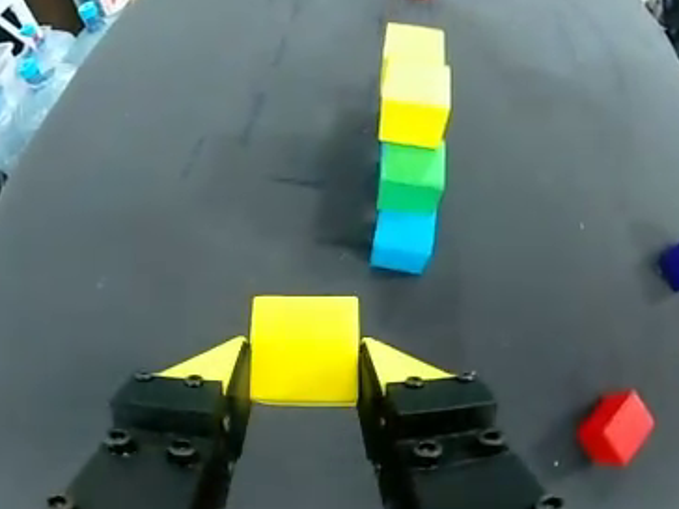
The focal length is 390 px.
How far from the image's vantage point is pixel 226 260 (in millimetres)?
229

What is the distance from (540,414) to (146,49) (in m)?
0.436

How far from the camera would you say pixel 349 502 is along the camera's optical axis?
177mm

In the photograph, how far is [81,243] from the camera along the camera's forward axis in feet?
0.763

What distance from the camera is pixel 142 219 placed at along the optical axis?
0.786 ft

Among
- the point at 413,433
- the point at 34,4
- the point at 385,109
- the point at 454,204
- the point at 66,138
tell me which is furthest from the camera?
the point at 34,4

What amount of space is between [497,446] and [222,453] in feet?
0.182

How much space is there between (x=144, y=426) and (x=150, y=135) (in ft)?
0.849

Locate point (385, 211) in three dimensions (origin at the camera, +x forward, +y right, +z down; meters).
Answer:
(0.203, 0.024, -0.022)

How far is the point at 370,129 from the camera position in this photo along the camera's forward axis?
0.264 m

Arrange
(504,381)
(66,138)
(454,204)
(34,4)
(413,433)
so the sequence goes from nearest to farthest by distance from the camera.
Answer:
(413,433) → (504,381) → (454,204) → (66,138) → (34,4)

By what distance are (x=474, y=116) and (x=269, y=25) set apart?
8.10 inches

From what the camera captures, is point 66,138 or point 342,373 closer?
point 342,373

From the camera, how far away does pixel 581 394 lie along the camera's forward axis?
0.192 m

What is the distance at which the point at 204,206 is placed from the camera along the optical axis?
0.243 metres

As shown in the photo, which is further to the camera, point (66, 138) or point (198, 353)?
point (66, 138)

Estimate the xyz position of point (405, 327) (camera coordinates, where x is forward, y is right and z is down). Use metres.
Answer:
(0.213, 0.037, 0.041)

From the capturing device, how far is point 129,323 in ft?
0.698

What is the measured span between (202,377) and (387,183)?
0.127 metres

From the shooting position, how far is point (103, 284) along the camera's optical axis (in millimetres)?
222

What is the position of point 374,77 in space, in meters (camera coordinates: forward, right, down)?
(0.284, 0.029, -0.137)

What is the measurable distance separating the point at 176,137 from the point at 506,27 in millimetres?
321

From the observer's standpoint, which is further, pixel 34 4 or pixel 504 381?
pixel 34 4
